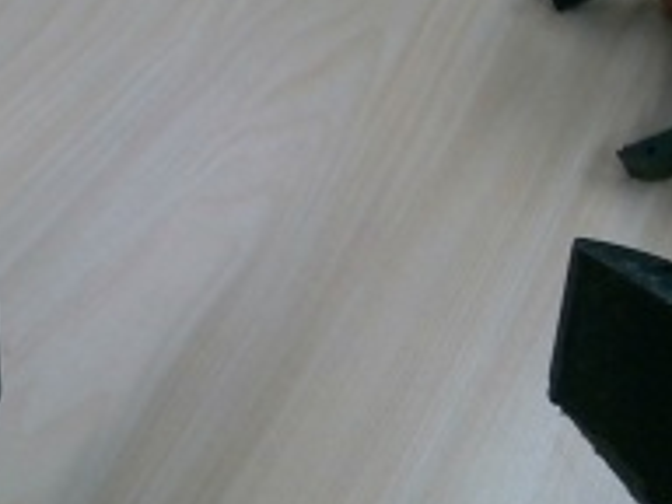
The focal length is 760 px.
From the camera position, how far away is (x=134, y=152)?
28.3cm

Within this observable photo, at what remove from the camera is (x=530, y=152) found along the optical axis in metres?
0.33

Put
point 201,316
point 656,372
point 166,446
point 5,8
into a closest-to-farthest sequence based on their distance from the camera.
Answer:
point 656,372 → point 166,446 → point 201,316 → point 5,8

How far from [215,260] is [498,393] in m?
0.11

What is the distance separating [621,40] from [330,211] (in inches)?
6.86

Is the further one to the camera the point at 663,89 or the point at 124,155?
the point at 663,89

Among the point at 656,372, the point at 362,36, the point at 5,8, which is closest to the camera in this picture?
the point at 656,372

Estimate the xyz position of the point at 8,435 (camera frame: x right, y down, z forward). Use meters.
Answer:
(-0.102, 0.057, 0.224)

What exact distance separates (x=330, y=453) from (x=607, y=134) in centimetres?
18.6

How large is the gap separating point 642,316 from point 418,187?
0.22 meters

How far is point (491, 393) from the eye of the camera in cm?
27.1

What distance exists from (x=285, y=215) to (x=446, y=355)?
0.08 meters

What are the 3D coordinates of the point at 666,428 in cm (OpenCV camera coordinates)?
(3.4, 1.9, 8.7)

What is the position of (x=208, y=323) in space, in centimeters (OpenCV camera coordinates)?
(-4.4, 2.5, 25.7)

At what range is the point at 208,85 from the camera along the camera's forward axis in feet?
1.00

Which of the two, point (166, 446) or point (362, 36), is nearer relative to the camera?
point (166, 446)

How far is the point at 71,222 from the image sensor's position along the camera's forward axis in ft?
0.86

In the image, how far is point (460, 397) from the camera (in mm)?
268

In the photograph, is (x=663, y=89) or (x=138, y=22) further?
(x=663, y=89)

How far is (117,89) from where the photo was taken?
29.5cm

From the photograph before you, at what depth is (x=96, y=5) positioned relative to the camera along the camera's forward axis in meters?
0.31

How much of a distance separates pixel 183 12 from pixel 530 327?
0.626 feet

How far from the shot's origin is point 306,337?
264mm
